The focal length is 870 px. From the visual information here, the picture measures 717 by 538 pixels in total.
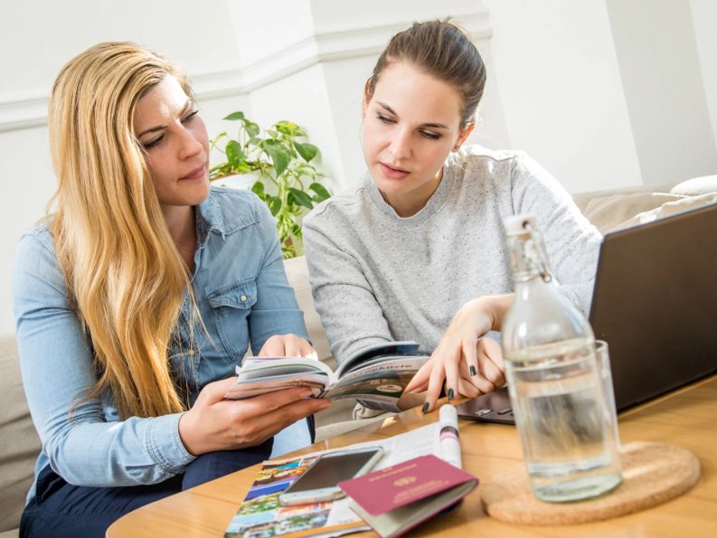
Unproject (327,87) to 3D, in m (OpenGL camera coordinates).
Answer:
(-0.10, 0.60, -2.88)

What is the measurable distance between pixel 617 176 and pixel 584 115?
217 millimetres

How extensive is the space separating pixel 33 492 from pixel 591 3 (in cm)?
196

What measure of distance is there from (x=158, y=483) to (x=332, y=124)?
1.74 m

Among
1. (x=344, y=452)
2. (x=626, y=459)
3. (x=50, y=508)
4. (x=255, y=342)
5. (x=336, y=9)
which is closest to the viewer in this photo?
(x=626, y=459)

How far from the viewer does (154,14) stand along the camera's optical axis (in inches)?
125

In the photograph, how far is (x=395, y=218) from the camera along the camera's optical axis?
1.75 meters

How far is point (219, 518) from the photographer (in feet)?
2.99

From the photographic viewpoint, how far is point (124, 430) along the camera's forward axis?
4.28 feet

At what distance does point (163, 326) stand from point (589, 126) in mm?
1663

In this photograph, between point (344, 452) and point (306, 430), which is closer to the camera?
point (344, 452)

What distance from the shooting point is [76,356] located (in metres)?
1.40

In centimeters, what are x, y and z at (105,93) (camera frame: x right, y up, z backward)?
(-43, 29, -146)

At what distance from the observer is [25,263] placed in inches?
57.2

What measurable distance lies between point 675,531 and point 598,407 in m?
0.11

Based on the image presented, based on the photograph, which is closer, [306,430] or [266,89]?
[306,430]

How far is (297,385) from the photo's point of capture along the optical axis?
1.19m

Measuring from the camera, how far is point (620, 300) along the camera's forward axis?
842mm

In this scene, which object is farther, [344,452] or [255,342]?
[255,342]

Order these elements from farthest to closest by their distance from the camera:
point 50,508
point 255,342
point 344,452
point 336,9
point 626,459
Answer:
point 336,9, point 255,342, point 50,508, point 344,452, point 626,459

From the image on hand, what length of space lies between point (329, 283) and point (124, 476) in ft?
1.81

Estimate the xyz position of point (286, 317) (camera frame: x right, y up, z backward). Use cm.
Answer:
(-14, -9, -169)

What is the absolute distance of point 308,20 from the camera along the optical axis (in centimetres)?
287
